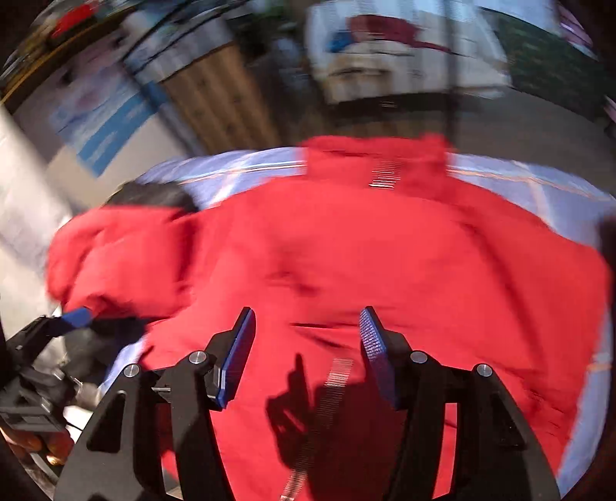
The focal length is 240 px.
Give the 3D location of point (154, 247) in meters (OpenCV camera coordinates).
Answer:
(-0.217, -0.004, 0.290)

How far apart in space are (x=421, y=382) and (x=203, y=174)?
0.58 metres

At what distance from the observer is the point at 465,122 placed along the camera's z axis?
95.4 centimetres

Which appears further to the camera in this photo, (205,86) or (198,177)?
(205,86)

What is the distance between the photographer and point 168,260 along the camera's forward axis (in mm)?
292

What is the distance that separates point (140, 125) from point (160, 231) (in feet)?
3.41

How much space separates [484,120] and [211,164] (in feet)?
4.70

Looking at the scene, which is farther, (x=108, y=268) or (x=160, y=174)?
(x=160, y=174)

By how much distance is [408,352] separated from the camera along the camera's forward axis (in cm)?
8.0

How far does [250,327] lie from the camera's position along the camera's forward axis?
108 millimetres

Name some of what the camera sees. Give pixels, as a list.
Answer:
- jacket (347, 251)

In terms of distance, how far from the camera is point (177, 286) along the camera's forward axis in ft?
0.95

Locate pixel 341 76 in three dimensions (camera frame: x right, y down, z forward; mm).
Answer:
(178, -873, 945)

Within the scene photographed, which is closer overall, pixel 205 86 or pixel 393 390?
pixel 393 390

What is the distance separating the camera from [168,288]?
11.29 inches

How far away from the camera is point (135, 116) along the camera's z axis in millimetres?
810

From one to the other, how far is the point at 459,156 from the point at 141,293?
576 mm

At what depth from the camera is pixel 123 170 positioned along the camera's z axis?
0.83 metres
